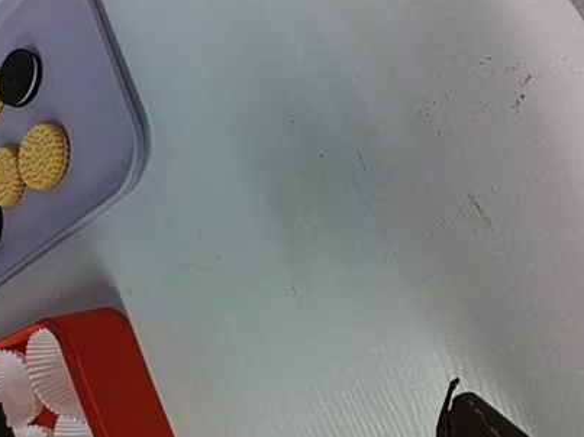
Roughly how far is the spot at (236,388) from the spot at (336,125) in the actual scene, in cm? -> 15.4 centimeters
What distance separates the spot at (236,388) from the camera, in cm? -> 27.0 centimeters
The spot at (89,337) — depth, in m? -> 0.264 meters
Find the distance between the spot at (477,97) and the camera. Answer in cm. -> 22.0 centimeters
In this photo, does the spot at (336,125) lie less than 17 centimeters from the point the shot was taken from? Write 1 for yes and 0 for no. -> 0
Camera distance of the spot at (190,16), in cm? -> 28.0 centimeters
